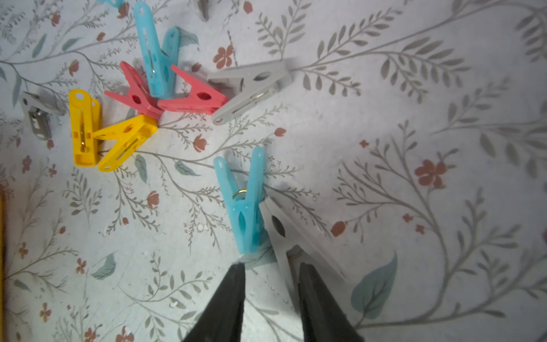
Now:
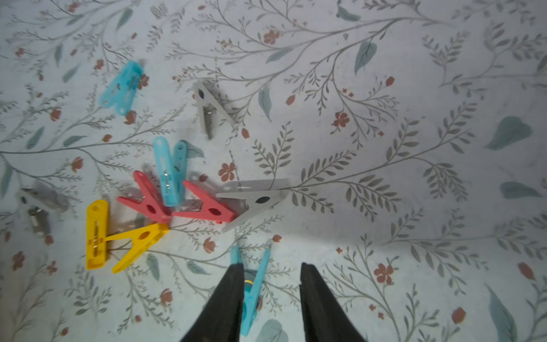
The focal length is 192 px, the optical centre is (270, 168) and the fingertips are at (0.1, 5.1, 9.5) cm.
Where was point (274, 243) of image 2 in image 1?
[276, 137]
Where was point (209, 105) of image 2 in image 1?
out of view
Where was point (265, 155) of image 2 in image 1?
[271, 30]
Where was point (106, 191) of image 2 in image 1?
[99, 92]
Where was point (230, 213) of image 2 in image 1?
[222, 96]
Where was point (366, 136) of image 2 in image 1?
out of view
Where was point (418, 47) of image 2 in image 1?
out of view
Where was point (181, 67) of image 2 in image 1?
out of view
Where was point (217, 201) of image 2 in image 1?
[208, 85]
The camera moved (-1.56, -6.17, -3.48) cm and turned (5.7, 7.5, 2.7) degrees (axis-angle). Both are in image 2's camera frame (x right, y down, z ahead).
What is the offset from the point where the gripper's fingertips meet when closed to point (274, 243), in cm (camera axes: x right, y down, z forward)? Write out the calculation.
In image 1: (276, 137)
Lens distortion: small, but non-square pixels can throw off triangulation
Estimated depth ≈ 15.5 cm
Right of the camera ≈ 0.3 cm
Down from the camera ≈ 5.6 cm
From the fingertips = (right, down, depth) - fingertips = (0.3, 5.6, 15.5) - (0.1, 5.1, 9.5) = (0.2, 0.5, 6.0) cm
Between the fingers? no
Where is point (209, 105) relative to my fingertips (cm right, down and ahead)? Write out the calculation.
In image 1: out of view, so can't triangulate
Estimated depth ≈ 18.0 cm
Right of the camera ≈ -5.7 cm
Down from the camera ≈ -5.5 cm
From the fingertips = (right, down, depth) - fingertips = (-5.7, -5.5, 18.0) - (0.1, 5.1, 9.5) = (-5.8, -10.6, 8.5) cm
Between the fingers? no
